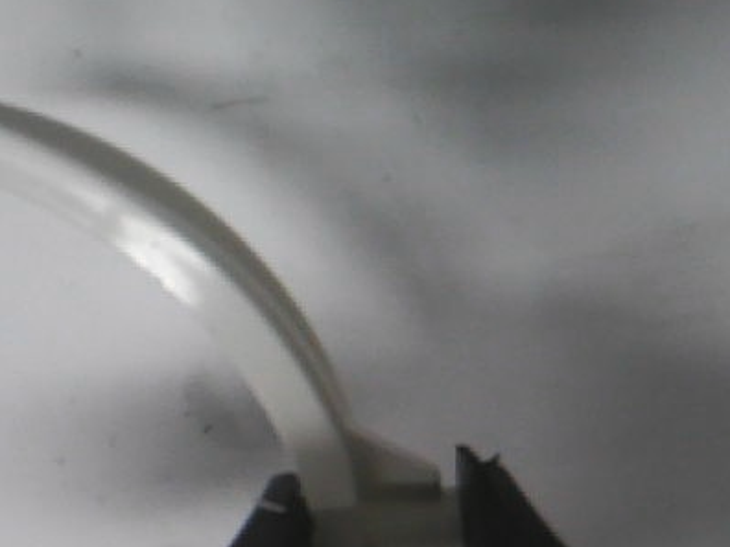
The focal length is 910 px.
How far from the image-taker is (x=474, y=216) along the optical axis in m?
0.158

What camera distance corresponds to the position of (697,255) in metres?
0.158

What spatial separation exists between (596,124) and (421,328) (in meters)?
0.046

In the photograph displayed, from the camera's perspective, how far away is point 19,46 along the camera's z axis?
15.3 centimetres

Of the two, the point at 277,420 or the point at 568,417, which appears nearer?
the point at 277,420

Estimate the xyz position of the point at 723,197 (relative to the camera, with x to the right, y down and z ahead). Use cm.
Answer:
(6.2, -1.3, 15.6)

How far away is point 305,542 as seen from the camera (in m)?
0.096

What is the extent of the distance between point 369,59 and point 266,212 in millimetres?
31

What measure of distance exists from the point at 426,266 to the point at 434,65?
34mm

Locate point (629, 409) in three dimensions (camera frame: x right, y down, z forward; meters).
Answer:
(0.048, 0.025, 0.165)

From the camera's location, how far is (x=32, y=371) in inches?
6.50

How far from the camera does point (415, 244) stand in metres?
0.159

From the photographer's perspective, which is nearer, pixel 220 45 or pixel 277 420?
pixel 277 420

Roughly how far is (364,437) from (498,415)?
6.0 cm

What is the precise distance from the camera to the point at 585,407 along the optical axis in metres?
0.165

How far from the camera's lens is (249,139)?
156 mm

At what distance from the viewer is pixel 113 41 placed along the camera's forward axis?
0.501 feet

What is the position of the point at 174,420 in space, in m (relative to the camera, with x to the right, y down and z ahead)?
(-0.035, 0.027, 0.166)

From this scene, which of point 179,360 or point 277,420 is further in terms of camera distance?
point 179,360

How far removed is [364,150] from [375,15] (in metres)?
0.022
